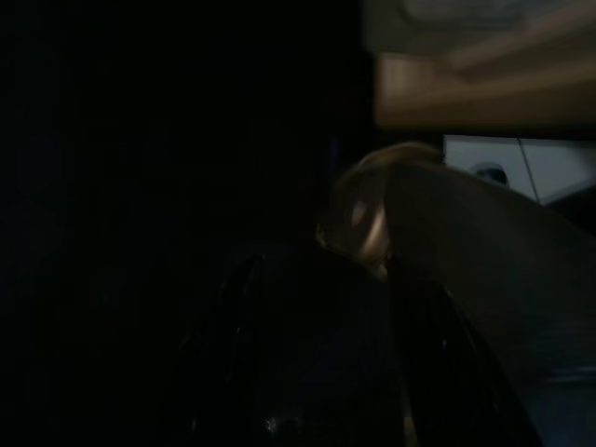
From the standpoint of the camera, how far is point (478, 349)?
7.2cm

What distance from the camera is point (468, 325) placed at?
0.259 feet

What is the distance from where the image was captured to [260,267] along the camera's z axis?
0.103 m

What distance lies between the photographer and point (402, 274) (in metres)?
0.098
